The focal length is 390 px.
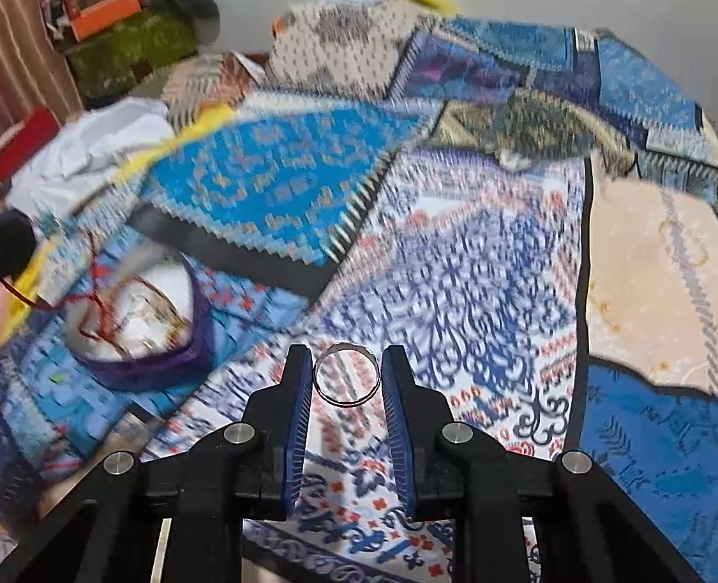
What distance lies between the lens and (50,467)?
6.57 inches

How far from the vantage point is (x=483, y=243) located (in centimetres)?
20.9

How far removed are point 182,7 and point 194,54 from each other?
279 mm

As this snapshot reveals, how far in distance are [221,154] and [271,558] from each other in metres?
0.328

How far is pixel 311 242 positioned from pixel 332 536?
0.668 feet

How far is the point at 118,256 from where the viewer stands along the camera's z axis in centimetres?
27.9

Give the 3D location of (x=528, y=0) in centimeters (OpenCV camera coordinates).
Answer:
(60.5, -98.2, 98.9)

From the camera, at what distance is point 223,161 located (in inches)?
13.07

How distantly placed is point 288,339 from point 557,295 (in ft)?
0.478

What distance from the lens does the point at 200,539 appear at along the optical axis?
0.169 feet

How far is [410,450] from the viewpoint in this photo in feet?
0.260

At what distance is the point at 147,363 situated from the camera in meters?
0.194

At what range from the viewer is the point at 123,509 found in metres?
0.054

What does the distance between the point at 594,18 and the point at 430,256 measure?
1408 millimetres

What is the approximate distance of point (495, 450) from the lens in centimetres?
7.5

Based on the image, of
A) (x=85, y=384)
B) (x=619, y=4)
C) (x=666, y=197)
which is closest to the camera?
(x=85, y=384)

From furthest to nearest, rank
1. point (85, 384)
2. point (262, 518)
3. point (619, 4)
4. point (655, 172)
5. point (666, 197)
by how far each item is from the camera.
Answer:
point (619, 4)
point (655, 172)
point (666, 197)
point (85, 384)
point (262, 518)

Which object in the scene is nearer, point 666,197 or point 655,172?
point 666,197

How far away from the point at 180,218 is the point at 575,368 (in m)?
0.299

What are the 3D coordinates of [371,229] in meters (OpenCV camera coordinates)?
(0.009, -0.045, 0.286)

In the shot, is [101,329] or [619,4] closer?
[101,329]

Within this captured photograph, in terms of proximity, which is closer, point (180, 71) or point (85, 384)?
point (85, 384)

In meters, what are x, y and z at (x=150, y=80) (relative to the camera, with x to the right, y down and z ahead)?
(-0.640, -0.645, 0.965)
